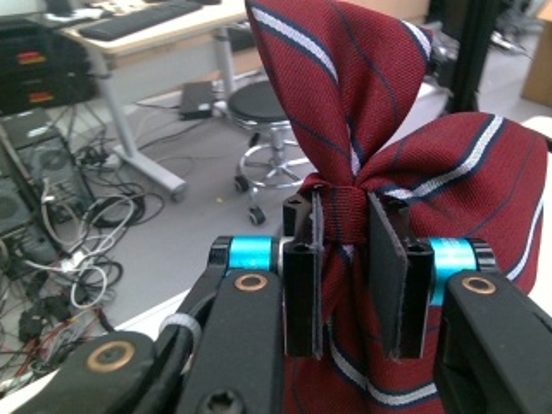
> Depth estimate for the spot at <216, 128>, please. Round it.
202 cm.
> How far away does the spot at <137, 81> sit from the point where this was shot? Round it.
161 cm.
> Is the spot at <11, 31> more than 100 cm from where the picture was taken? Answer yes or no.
Yes.
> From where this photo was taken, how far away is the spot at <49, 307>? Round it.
118 cm.
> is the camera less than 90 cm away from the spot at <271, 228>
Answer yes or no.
No.
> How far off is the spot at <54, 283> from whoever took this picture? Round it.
126 cm.
